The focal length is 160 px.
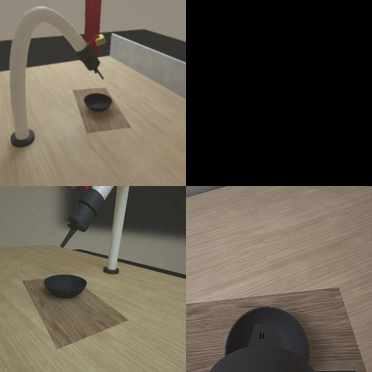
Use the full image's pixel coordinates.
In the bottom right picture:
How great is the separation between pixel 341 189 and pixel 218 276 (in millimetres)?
457

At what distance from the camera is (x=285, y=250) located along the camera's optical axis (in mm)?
401

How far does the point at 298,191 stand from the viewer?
49.7 cm

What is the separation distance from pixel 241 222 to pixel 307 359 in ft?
1.225

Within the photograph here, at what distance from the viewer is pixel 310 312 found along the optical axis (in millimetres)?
337

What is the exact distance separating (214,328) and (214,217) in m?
0.313

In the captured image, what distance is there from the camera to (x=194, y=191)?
47.2cm

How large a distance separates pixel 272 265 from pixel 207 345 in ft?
0.727

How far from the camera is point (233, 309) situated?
0.329 m

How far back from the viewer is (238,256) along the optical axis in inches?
15.23

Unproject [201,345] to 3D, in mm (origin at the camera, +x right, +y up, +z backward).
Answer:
(-155, -132, -295)

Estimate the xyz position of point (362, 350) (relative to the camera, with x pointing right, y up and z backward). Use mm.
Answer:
(156, -136, -313)

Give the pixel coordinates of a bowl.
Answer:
(279, 328)

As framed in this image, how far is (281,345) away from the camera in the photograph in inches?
11.90

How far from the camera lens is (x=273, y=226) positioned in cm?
43.3
